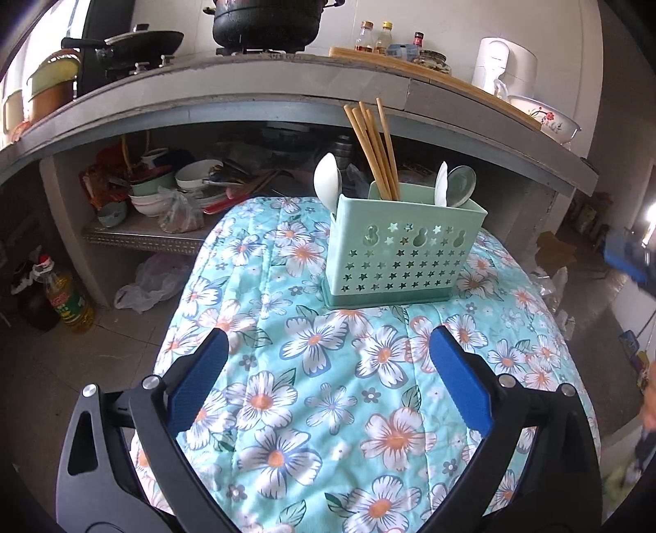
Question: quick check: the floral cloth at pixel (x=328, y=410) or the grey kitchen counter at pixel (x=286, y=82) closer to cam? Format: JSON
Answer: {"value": "floral cloth"}

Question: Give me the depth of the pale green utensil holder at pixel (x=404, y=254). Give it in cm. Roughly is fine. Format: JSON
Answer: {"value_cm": 27}

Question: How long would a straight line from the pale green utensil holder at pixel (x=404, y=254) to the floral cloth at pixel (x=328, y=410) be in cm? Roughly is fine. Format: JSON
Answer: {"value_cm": 18}

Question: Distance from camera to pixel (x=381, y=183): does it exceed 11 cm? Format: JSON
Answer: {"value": true}

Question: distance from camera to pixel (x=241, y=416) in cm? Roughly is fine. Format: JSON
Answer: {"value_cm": 18}

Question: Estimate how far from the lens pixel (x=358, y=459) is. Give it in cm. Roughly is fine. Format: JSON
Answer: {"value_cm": 17}

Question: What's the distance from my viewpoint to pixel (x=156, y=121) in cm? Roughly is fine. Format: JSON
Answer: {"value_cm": 34}

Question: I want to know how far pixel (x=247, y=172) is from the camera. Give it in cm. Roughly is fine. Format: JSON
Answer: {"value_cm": 67}

